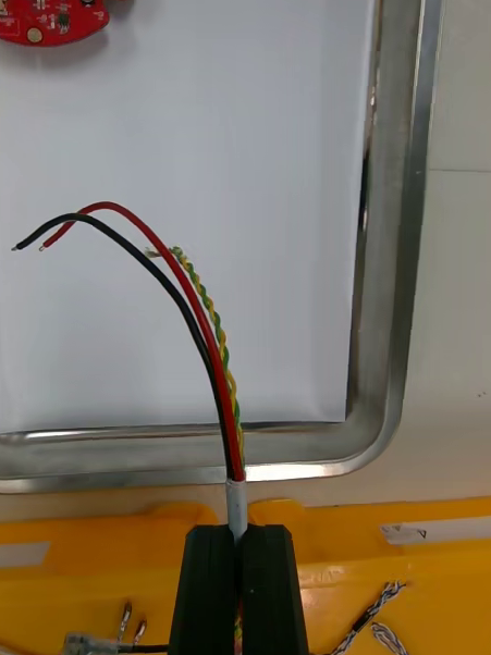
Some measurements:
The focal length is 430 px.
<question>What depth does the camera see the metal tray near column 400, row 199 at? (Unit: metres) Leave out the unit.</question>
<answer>0.219</answer>
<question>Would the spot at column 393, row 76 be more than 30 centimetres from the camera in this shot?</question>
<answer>No</answer>
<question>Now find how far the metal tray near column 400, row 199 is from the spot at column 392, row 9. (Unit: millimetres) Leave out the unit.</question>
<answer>93</answer>
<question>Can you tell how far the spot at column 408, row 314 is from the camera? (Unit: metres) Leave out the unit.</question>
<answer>0.229</answer>
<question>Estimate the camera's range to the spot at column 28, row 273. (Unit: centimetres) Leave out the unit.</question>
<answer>23.0</answer>
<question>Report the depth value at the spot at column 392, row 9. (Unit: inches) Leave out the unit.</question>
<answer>8.3</answer>
